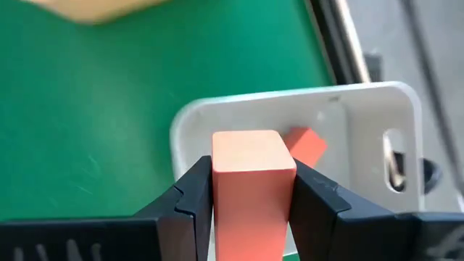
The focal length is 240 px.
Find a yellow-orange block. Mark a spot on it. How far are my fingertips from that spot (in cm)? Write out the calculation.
Where the fingertips would meet: at (253, 168), depth: about 10.9 cm
Yellow-orange block: at (254, 162), depth: about 8.4 cm
Forward = object depth - fingertip depth = 8.4 - 10.9 = -2.5 cm
Right of the fingertips: about -0.2 cm
Down from the fingertips: about -0.6 cm
Distance = sqrt(forward^2 + right^2 + down^2) = sqrt((-2.5)^2 + (-0.2)^2 + (-0.6)^2) = 2.6 cm
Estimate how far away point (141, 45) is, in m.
0.222
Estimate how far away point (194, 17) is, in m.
0.230
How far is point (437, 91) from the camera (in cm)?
133.4
